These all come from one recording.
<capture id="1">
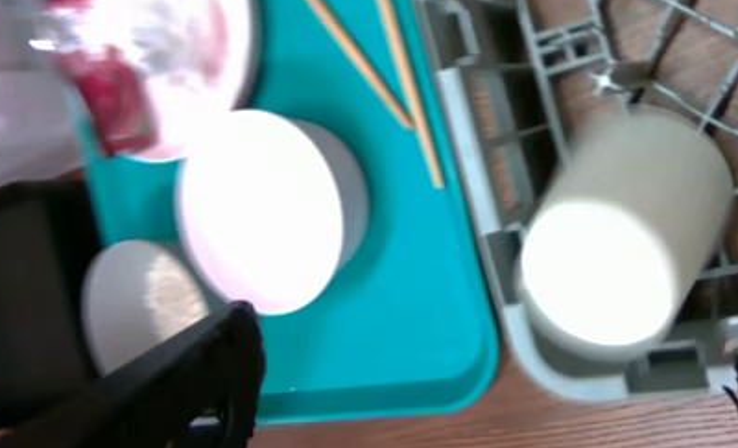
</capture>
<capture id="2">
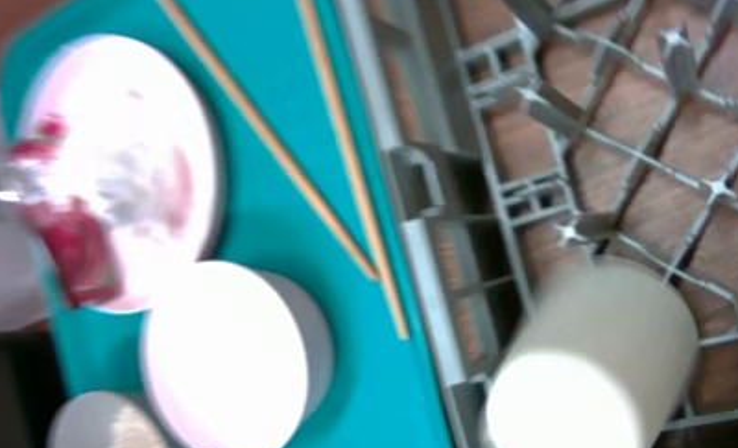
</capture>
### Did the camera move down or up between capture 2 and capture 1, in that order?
Down

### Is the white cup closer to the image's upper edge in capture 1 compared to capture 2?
Yes

